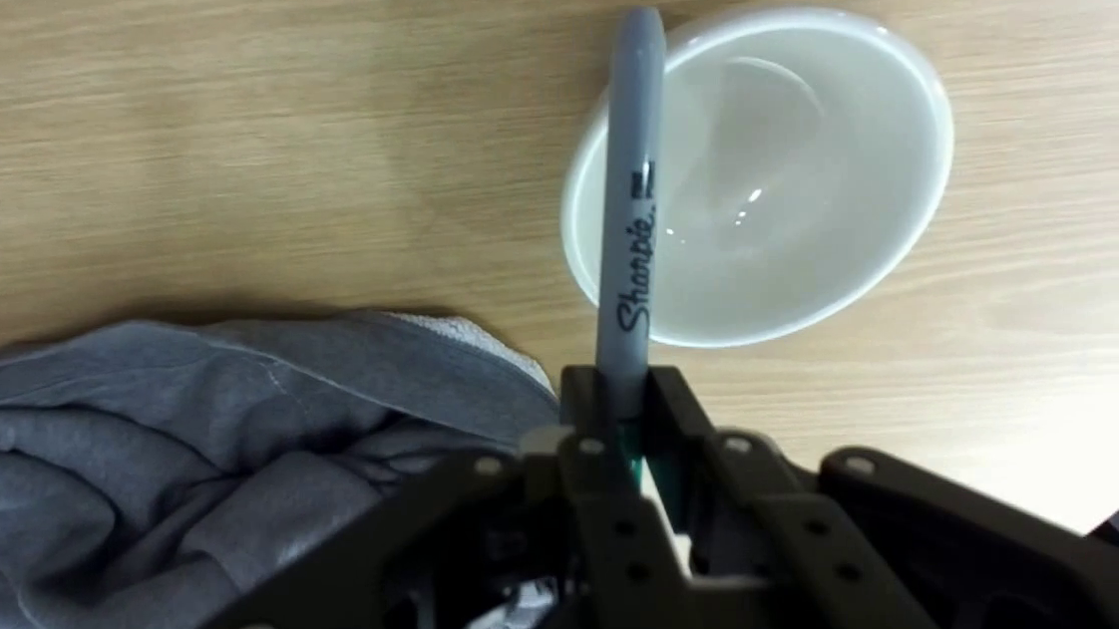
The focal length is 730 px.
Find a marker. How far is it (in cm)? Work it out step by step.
Position in the image: (628, 240)
Edges: (604, 213), (655, 216)
Size in the image = √((655 - 604)² + (216 - 213)²) = 51 px
True size ≈ 1.1 cm
Depth = focal length × true size / size in the image = 730 × 1.1 / 51 = 15.7 cm
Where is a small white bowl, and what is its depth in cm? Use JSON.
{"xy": [802, 165], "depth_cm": 30.9}
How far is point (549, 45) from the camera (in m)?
0.28
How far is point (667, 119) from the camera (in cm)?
29.9
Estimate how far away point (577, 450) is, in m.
0.13
